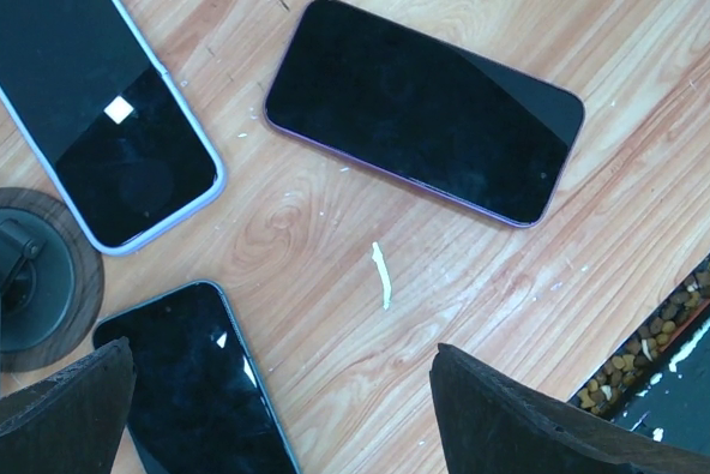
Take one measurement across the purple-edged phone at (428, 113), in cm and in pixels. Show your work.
Real span ≈ 14.6 cm
Edge pixels: (284, 55), (563, 168)
Apparent span = √((563 − 284)² + (168 − 55)²) = 301 px
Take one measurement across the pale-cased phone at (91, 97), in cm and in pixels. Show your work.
Real span ≈ 7.6 cm
Edge pixels: (26, 139), (156, 57)
Apparent span = √((156 − 26)² + (139 − 57)²) = 154 px
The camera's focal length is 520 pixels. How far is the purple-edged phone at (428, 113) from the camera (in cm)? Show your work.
Depth = focal length × real span ÷ apparent span = 520 × 14.6 ÷ 301 = 25.2 cm
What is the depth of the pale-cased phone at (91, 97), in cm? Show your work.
Depth = focal length × real span ÷ apparent span = 520 × 7.6 ÷ 154 = 25.7 cm
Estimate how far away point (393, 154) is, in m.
0.251
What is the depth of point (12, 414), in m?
0.090
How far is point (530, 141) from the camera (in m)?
0.248
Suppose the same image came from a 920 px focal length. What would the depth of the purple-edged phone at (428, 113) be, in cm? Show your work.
Depth = focal length × real span ÷ apparent span = 920 × 14.6 ÷ 301 = 44.6 cm
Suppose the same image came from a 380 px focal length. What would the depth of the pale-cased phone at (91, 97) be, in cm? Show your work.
Depth = focal length × real span ÷ apparent span = 380 × 7.6 ÷ 154 = 18.8 cm
